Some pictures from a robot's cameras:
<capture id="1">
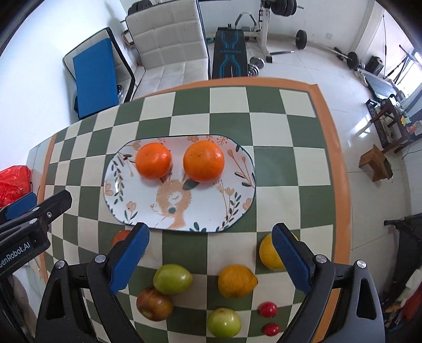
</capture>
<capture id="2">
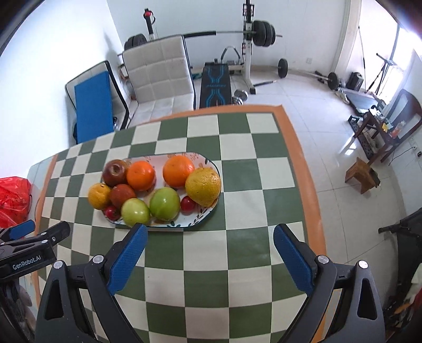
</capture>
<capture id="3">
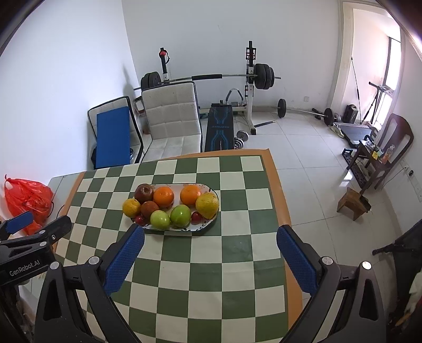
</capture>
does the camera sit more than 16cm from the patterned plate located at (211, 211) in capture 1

yep

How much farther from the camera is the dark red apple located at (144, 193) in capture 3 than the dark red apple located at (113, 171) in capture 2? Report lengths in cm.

15.5cm

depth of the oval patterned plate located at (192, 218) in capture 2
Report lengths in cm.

approx. 29.5cm

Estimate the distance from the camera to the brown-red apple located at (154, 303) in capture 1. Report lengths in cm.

approx. 19.2cm

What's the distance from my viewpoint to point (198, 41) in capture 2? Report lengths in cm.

approx. 144.0cm

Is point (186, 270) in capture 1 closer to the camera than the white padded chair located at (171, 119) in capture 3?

yep

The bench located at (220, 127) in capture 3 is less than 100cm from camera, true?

nope

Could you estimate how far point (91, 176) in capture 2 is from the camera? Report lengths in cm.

approx. 38.2cm

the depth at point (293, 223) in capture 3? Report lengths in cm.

approx. 115.2cm

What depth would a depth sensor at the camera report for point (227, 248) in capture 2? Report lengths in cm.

approx. 28.0cm

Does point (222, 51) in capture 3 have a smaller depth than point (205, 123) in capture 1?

nope

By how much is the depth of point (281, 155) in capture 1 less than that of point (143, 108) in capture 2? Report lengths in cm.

68.7cm

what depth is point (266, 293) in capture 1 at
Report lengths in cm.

approx. 22.3cm

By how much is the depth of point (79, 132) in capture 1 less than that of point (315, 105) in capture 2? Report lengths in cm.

113.5cm

